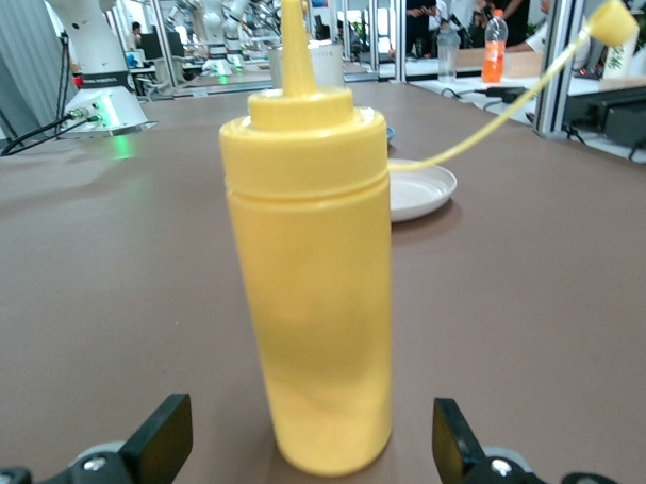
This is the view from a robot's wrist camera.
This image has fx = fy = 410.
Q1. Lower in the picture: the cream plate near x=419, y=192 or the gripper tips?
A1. The gripper tips

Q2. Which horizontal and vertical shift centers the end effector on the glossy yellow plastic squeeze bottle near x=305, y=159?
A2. Left: 0.1 centimeters; up: 9.3 centimeters

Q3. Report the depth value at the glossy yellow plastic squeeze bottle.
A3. 12.4 centimeters

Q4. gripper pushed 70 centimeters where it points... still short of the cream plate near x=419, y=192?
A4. No

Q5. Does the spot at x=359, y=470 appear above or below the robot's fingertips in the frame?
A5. Below

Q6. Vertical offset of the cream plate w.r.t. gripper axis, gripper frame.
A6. Up: 10.0 centimeters

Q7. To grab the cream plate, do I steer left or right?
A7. Right

